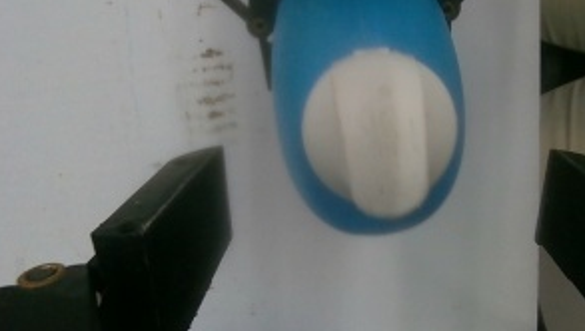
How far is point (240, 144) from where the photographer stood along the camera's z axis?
0.333m

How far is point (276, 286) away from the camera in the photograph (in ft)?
1.129

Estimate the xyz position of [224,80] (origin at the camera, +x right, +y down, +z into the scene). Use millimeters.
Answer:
(-49, -63, 329)

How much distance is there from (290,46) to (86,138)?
0.926 ft

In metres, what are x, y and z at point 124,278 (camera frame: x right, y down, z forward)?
(-0.027, 0.018, 0.073)

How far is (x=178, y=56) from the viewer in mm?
332

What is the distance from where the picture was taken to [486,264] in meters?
0.315

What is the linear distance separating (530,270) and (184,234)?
1.009ft

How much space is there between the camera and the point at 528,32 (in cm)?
28.8

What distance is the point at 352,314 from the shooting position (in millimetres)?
337

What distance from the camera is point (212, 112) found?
1.094 ft

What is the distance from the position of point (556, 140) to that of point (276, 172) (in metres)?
0.303

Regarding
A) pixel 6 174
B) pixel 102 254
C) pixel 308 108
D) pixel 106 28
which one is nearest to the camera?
pixel 102 254

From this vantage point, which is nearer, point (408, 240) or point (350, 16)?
point (350, 16)

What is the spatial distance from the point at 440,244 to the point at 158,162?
22.4 cm

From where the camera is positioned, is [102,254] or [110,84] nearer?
[102,254]

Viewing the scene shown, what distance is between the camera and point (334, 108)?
0.300 ft

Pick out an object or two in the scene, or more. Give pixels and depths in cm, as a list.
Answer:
- bottle (368,10): 10.6 cm
- cap (382,146): 8.6 cm
